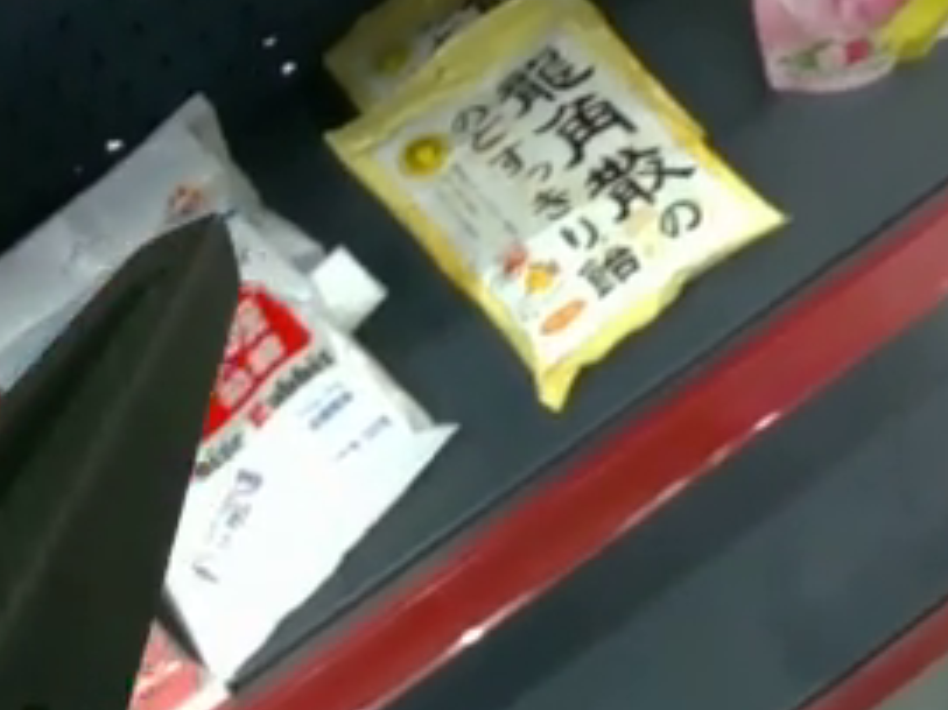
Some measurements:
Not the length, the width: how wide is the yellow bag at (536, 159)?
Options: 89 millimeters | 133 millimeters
133 millimeters
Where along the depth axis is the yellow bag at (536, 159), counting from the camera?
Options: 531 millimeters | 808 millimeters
531 millimeters
